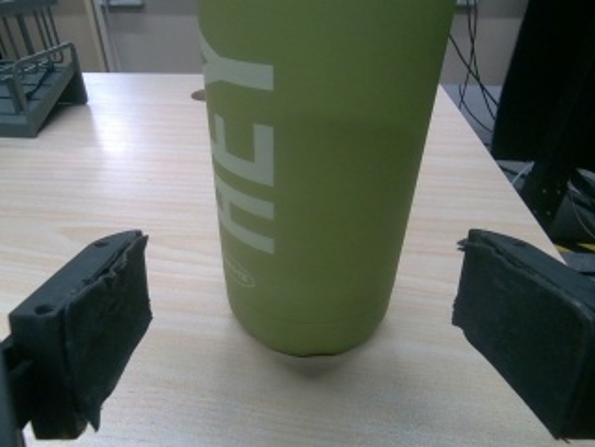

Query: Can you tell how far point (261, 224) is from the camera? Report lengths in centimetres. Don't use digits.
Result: twelve centimetres
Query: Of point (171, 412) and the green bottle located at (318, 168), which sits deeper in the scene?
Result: point (171, 412)
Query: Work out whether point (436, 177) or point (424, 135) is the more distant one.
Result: point (436, 177)
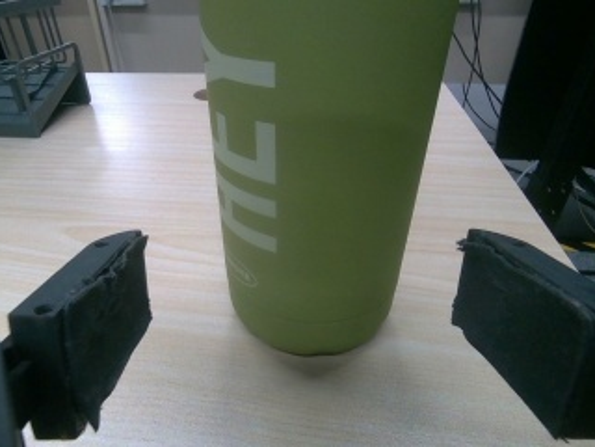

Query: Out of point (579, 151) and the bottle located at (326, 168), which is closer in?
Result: the bottle located at (326, 168)
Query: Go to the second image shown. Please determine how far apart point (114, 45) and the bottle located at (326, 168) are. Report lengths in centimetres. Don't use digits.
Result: one hundred eighty-two centimetres
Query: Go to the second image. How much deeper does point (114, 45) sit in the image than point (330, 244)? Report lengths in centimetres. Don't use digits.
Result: one hundred forty-seven centimetres
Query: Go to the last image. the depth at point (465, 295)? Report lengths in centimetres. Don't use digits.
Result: ten centimetres
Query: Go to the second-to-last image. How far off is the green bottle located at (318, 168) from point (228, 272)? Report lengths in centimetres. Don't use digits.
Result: seven centimetres
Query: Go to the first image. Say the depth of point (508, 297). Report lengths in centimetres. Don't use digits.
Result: nine centimetres
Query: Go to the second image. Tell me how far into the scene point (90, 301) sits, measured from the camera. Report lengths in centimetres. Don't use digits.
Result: seven centimetres
